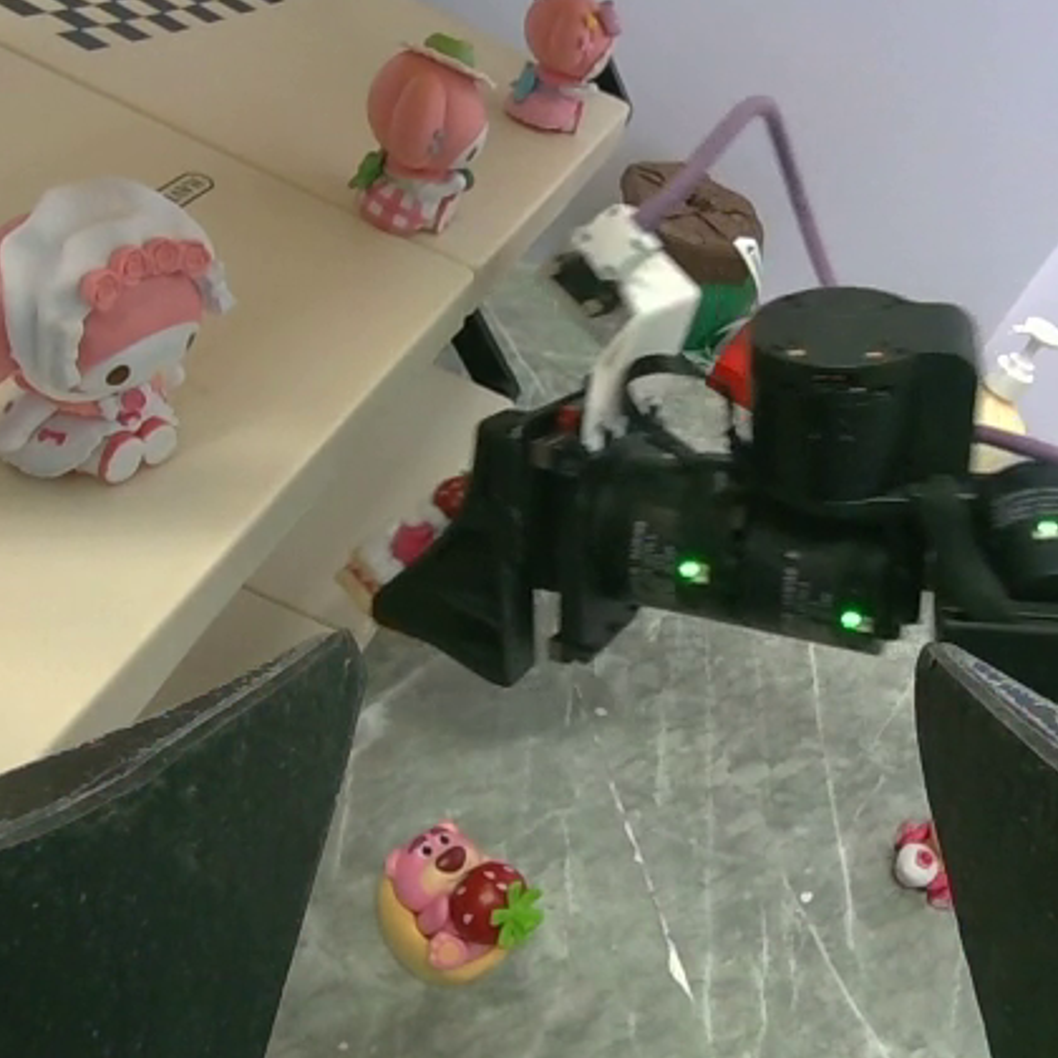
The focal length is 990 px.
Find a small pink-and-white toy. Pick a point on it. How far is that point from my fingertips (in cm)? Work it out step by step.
Where the fingertips would meet: pixel (632, 660), depth ≈ 14.9 cm
Small pink-and-white toy: pixel (918, 862), depth ≈ 52.7 cm
Ahead = object depth − fingertip depth = 52.7 − 14.9 = 37.8 cm
Right of the fingertips ≈ 13.8 cm
Down from the fingertips ≈ 15.4 cm
Straight-line distance = √(ahead² + right² + down²) = √(37.8² + 13.8² + 15.4²) = 43.1 cm
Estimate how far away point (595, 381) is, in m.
0.345
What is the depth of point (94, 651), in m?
0.188
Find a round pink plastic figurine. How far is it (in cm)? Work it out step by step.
Position in the image: (426, 96)
Opposite edges: (370, 124), (481, 147)
Apparent size = √((481 − 370)² + (147 − 124)²) = 113 px
True size ≈ 3.5 cm
Distance = focal length × true size ÷ apparent size = 990 × 3.5 ÷ 113 = 30.7 cm
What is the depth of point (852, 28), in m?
0.791
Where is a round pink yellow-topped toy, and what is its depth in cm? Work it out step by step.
Position in the image: (459, 908)
Opposite edges: (391, 856), (505, 959)
Apparent size = √((505 − 391)² + (959 − 856)²) = 154 px
True size ≈ 6.2 cm
Distance = focal length × true size ÷ apparent size = 990 × 6.2 ÷ 154 = 39.9 cm
